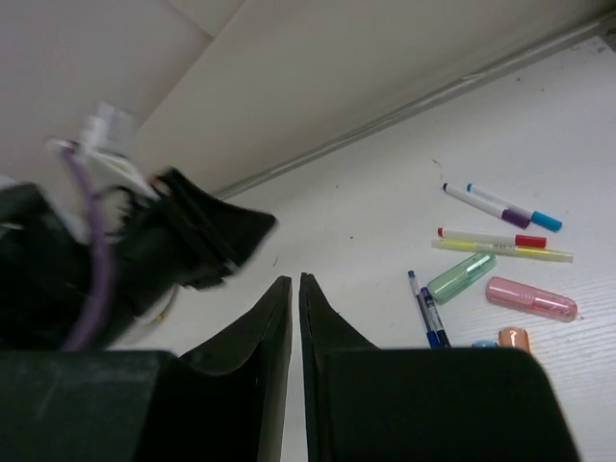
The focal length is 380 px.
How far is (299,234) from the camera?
2.064 feet

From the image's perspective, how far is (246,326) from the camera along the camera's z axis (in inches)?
3.65

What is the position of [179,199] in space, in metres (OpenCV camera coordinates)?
(-0.100, -0.026, 0.292)

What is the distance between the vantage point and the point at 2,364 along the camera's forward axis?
1.33 inches

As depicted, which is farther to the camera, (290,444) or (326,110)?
(326,110)

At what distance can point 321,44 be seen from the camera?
573mm

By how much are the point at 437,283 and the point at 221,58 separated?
453mm

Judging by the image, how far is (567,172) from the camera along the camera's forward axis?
45.6 centimetres

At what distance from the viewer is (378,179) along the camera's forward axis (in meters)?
0.605

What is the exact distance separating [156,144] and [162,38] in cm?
21.5

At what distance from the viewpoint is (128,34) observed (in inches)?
21.74

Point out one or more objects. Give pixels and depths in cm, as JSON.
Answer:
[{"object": "blue pen", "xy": [423, 310], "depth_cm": 45.5}, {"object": "blue cap", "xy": [546, 221], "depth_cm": 42.9}, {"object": "yellow pen", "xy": [502, 252], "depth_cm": 44.1}, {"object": "red-capped pen", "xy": [491, 237], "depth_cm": 45.5}]

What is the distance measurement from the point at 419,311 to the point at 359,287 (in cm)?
9.0

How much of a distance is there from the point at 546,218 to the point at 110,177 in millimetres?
443

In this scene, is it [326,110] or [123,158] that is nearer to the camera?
[123,158]

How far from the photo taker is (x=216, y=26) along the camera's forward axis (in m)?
0.540

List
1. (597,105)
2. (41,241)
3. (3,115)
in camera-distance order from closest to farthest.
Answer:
(41,241) → (597,105) → (3,115)

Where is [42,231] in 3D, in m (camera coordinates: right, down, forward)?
(-0.146, -0.001, 0.206)
